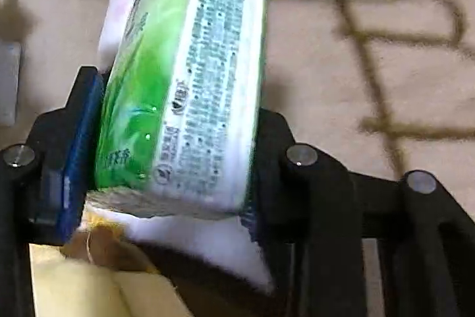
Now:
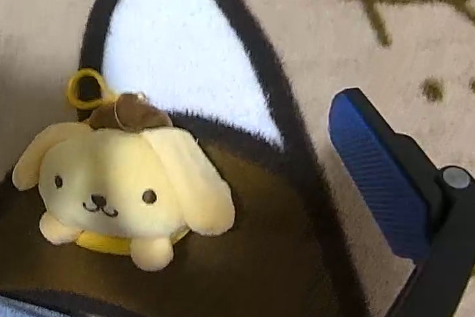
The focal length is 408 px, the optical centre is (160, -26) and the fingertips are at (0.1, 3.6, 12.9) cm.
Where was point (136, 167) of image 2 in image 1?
[103, 312]
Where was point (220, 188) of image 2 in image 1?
out of view
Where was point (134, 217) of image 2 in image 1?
out of view
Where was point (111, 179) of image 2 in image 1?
out of view
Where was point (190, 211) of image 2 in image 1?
out of view
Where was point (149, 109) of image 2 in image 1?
[124, 250]
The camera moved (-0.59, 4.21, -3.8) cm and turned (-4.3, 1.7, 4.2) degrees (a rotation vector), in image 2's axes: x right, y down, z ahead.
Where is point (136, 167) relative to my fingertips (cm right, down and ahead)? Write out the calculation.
Same point in image 1: (103, 312)
Lens distortion: too large to triangulate
Depth by eye: about 16.7 cm
Right of the camera: about -1.1 cm
Down from the camera: about 8.6 cm
Offset = (right, down, depth) - fingertips = (-1.1, 8.6, 16.7) - (0.1, 3.6, 12.9) = (-1.2, 5.0, 3.8) cm
Would the fingertips close on that exact spot? no
